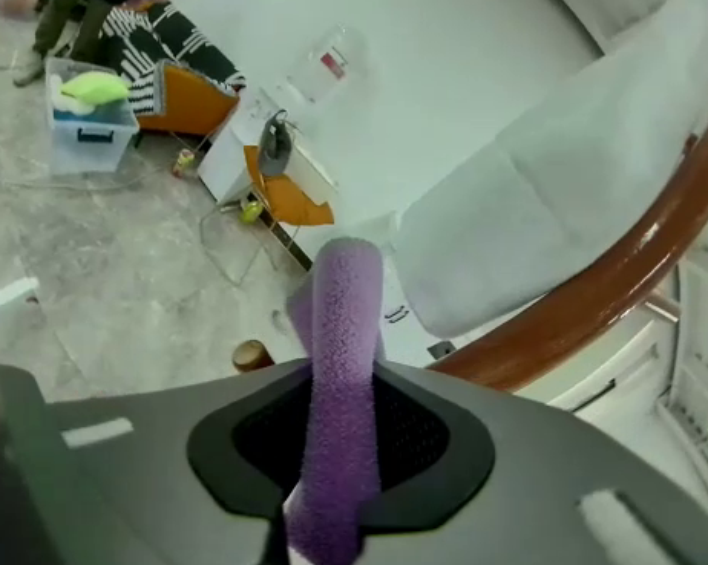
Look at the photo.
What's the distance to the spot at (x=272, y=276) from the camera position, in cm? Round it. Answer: 140 cm.
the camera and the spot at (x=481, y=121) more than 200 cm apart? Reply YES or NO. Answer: NO.
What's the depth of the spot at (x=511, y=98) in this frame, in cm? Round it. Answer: 97 cm.
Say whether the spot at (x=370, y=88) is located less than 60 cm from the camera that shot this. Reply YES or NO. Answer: NO.
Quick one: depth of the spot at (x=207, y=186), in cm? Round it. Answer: 128 cm.
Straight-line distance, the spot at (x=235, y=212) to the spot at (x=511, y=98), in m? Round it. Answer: 1.93 m.
